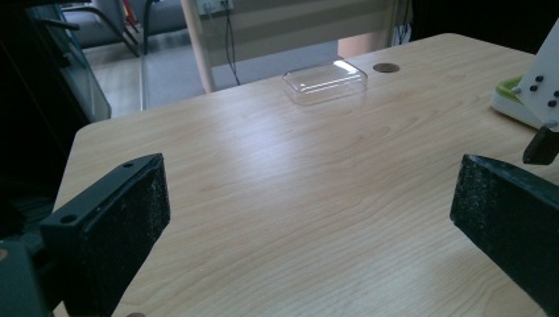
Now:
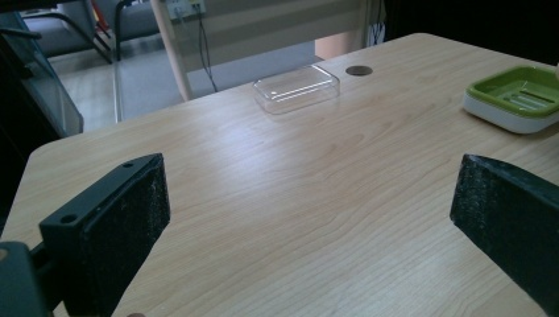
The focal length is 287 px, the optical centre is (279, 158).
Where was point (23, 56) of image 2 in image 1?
[61, 46]
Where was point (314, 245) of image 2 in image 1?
[341, 224]
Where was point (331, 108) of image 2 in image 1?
[358, 102]
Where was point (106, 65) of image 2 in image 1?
[133, 58]
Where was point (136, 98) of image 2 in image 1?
[161, 91]
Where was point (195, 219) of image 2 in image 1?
[229, 196]
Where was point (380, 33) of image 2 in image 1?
[405, 34]
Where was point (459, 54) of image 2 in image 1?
[489, 55]
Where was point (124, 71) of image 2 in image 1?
[150, 65]
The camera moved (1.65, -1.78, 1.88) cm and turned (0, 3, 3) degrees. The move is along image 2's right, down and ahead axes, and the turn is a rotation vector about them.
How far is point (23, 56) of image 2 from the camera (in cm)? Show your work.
In image 1: (61, 46)
Lens distortion: small
Corrected for the turn = (61, 46) rotated by (0, -3, -3) degrees = (30, 54)
Disparity in x = 30 - 23 = 7 px, too small to triangulate
Estimated depth ≈ 127.2 cm
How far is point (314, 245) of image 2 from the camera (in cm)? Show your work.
In image 1: (341, 224)
Lens distortion: small
Corrected for the turn = (341, 224) rotated by (0, -3, -3) degrees = (329, 220)
Disparity in y = 220 - 245 = -25 px
Pixels from centre = 220 - 158 = 62 px
Depth = (focal length * move down - pixels from centre * move ahead) / disparity = (287 * (-1.78) - 62 * 1.88) / (-25) = (-510.86 - 116.56) / (-25) = -627.42 / (-25) = 25.1 cm
